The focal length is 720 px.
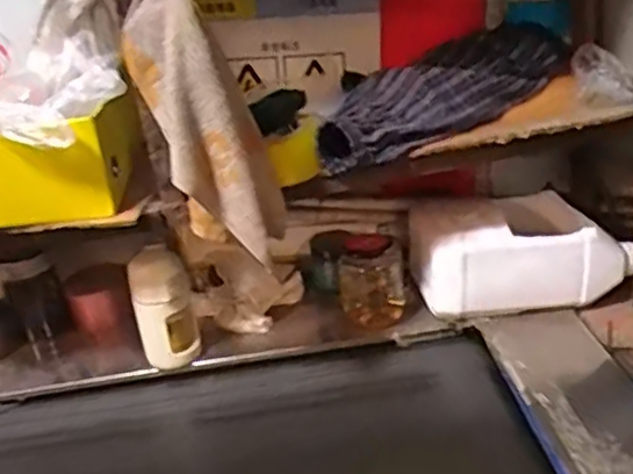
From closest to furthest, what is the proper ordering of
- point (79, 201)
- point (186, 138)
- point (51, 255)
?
1. point (186, 138)
2. point (79, 201)
3. point (51, 255)

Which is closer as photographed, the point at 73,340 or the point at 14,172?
the point at 14,172

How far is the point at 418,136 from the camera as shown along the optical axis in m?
0.861

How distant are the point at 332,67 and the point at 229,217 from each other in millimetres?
396

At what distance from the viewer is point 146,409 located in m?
0.947

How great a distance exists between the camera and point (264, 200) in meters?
0.749

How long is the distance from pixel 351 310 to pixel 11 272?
501mm

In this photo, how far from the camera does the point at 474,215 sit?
1048 millimetres

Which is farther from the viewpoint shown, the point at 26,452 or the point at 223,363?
the point at 223,363

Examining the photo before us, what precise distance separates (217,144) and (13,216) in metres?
0.273

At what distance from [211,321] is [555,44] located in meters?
0.625

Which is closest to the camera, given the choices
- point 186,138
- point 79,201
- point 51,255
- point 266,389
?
point 186,138

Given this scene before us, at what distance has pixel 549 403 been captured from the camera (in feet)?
2.722

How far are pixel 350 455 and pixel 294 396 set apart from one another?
0.463ft

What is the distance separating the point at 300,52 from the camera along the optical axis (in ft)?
3.470

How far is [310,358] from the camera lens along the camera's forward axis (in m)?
0.996

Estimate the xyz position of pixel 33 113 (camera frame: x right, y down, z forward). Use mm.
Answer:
(-309, -135, 777)

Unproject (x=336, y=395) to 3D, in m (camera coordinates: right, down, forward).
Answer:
(0.025, 0.202, 0.925)

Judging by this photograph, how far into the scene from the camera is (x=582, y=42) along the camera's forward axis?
1008 millimetres

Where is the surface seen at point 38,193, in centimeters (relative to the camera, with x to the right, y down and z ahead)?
(-31.4, -4.9, 80.9)

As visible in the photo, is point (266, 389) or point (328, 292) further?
point (328, 292)

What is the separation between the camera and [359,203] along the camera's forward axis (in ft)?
3.620

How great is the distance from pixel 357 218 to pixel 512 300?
26.8cm
